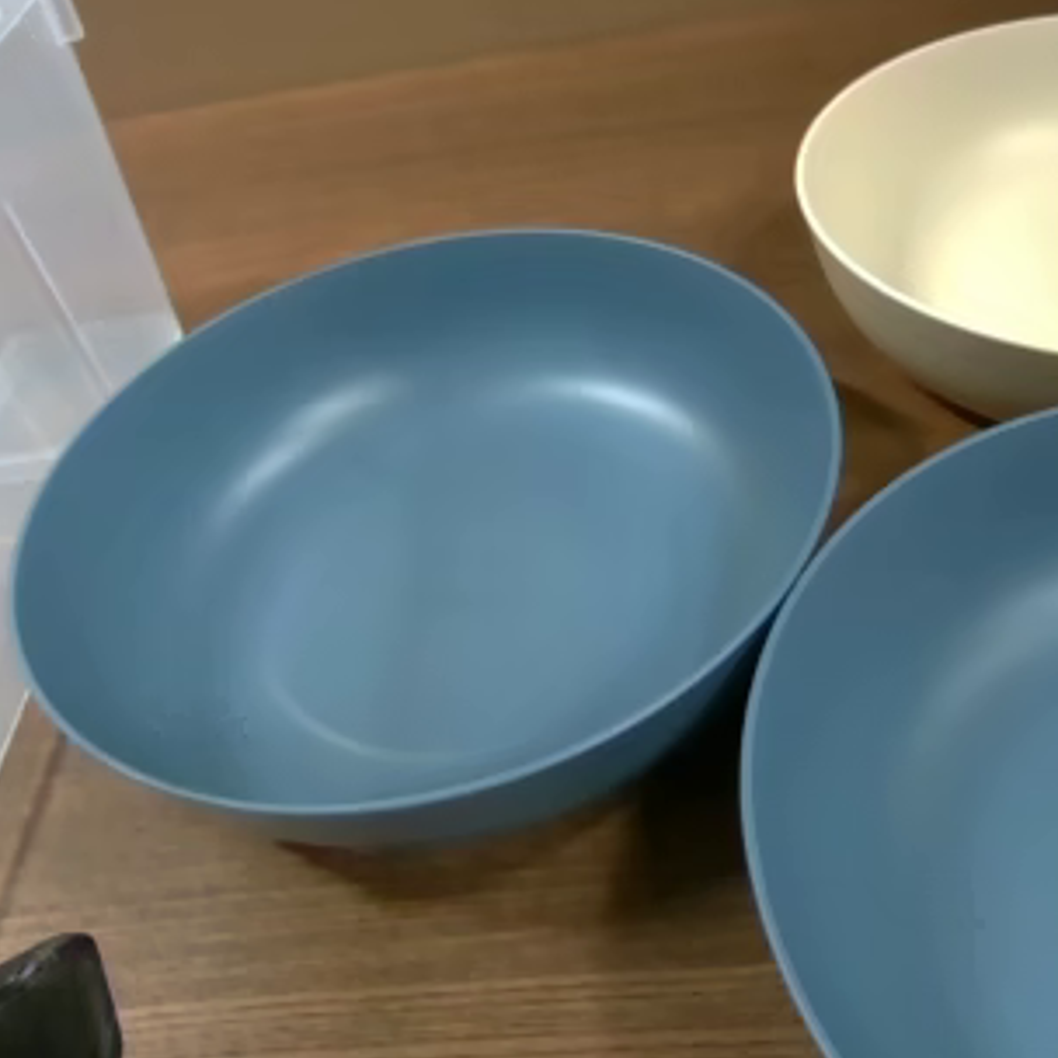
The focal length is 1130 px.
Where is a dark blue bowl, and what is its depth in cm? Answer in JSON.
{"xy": [419, 544], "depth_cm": 32.2}
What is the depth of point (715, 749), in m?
0.265
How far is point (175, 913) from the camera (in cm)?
25.1
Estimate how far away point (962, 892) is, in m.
0.235
